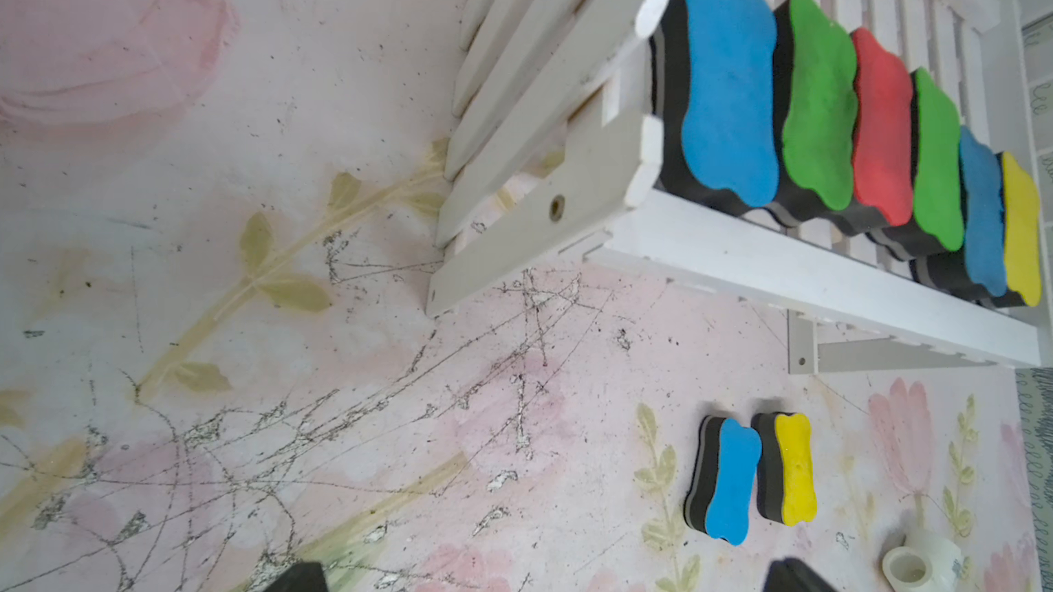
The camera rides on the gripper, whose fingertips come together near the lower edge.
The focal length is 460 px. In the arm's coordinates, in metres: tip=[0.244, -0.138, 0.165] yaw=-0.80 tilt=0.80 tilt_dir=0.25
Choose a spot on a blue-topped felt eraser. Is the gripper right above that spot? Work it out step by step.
Blue-topped felt eraser: pixel (717, 88)
Where the gripper would land: (407, 495)
Offset right in the image ≈ 0.053 m
Offset up in the image ≈ 0.121 m
Image right, in the arm's axes = (cos(yaw), sin(yaw)) = (cos(-0.80), sin(-0.80)) = (0.697, -0.717)
Image up, in the arm's axes = (-sin(yaw), cos(yaw)) = (0.717, 0.697)
Move = offset right × image right + offset up × image up = 0.053 × (0.697, -0.717) + 0.121 × (0.717, 0.697) = (0.124, 0.046) m
Target = tip + move = (0.244, -0.138) + (0.124, 0.046) = (0.368, -0.092) m
Distance to move = √(0.124² + 0.046²) = 0.132 m
Lined up (within 0.02 m)? 0.132 ≥ 0.02, so no
